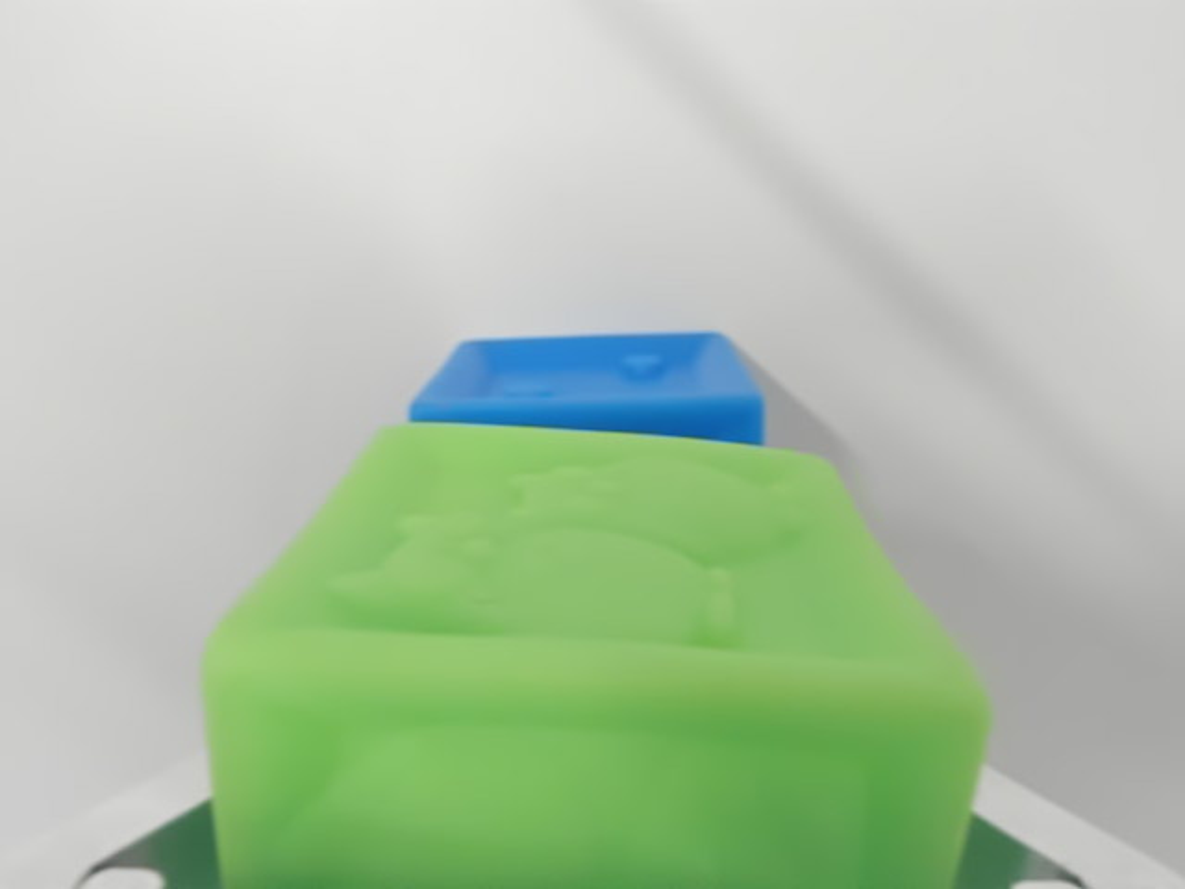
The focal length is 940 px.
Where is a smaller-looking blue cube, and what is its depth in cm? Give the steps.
Position in the image: (593, 386)
Opposite edges: (438, 368), (764, 390)
Apparent span = sqrt((764 - 438)^2 + (390 - 368)^2) = 327 px
True span ≈ 5.6 cm
Distance = focal length * true span / apparent span = 940 * 5.6 / 327 = 16.1 cm
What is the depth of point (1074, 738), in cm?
21.2
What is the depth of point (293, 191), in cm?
18.0
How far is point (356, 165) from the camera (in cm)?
17.8
